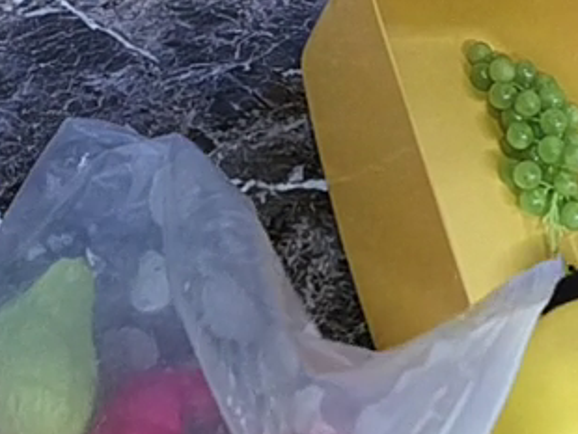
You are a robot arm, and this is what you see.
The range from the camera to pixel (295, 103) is 38cm.
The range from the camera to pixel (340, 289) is 36cm.
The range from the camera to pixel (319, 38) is 34cm.
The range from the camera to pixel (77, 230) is 30cm.
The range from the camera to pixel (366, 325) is 36cm.
